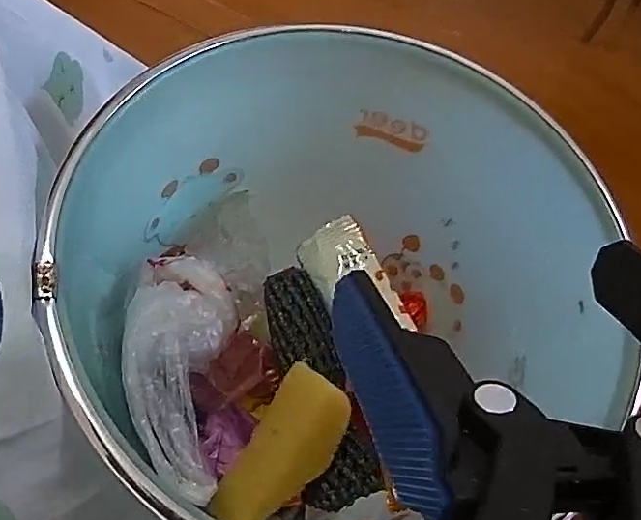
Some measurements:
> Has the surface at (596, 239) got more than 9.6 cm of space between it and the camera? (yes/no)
Yes
